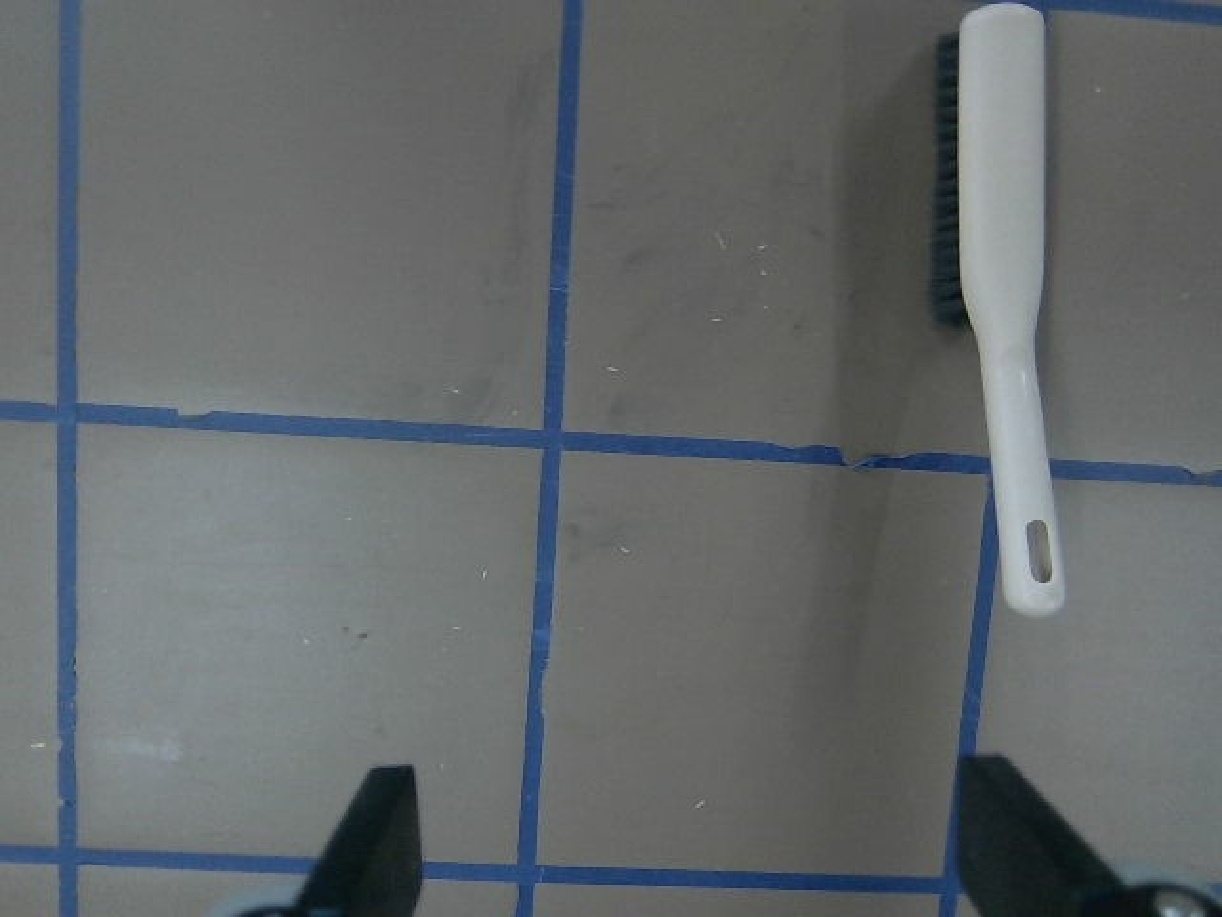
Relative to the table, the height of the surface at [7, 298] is 0.0 inches.
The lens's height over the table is 18.0 inches.
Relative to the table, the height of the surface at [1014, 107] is 2.0 inches.
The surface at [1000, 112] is 2.0 inches above the table.
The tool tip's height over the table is 12.0 inches.
